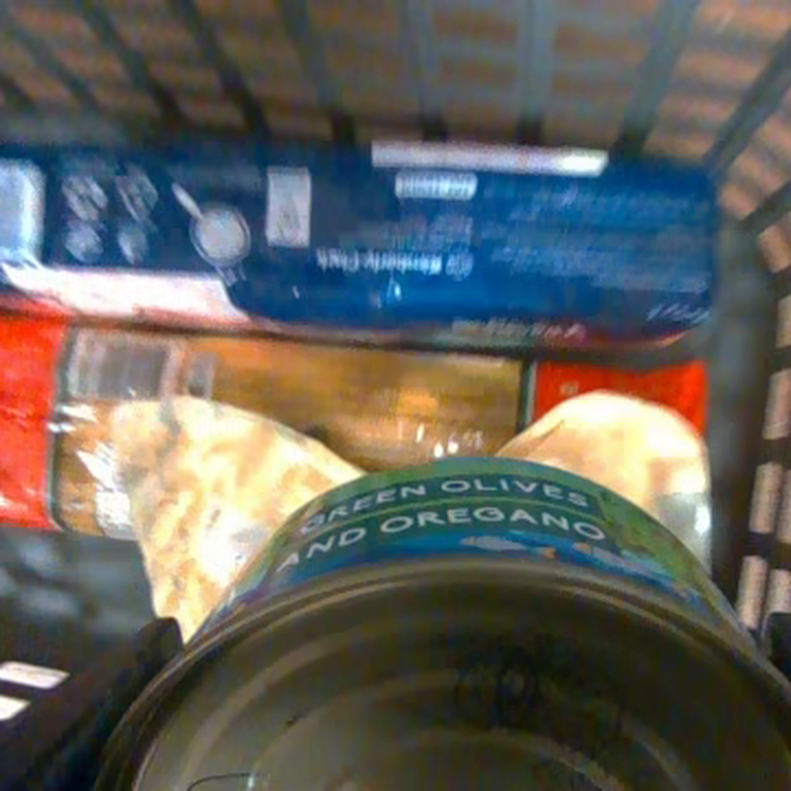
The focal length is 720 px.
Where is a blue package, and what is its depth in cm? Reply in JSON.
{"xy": [506, 242], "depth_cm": 22.4}
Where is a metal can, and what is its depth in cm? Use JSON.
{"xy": [475, 636], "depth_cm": 6.2}
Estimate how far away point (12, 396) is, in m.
0.28
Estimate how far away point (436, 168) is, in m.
0.23
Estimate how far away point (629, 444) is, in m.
0.25
